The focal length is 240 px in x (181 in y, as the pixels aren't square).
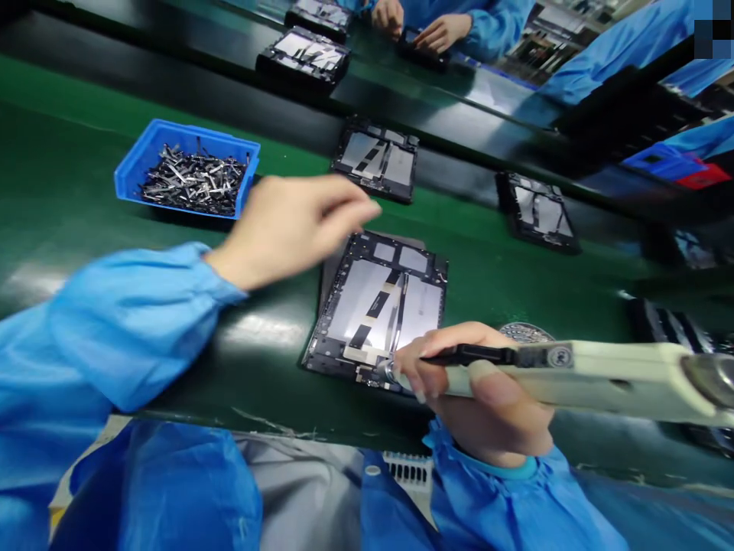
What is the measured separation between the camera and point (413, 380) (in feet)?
0.561

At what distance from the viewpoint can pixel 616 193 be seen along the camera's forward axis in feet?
3.185

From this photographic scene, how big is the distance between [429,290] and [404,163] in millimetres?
335

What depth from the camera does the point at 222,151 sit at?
269 millimetres

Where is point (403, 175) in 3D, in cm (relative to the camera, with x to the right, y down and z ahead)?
(6.0, -23.7, 46.1)

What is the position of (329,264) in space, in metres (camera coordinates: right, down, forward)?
(-0.047, -0.018, 0.299)

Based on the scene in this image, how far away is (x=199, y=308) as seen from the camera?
0.398 feet

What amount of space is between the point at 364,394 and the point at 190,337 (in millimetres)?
197

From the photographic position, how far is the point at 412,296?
0.330m

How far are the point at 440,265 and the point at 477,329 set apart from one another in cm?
22.3

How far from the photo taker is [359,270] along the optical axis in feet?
1.013

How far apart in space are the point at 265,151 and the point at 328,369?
1.432ft

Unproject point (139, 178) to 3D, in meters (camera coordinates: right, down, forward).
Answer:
(-0.241, -0.139, 0.209)

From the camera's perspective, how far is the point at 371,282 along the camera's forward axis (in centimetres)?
30.9

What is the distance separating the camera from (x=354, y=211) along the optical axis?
0.177 meters

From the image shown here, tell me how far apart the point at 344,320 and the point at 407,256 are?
15.6cm

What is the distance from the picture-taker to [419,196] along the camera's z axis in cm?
46.3
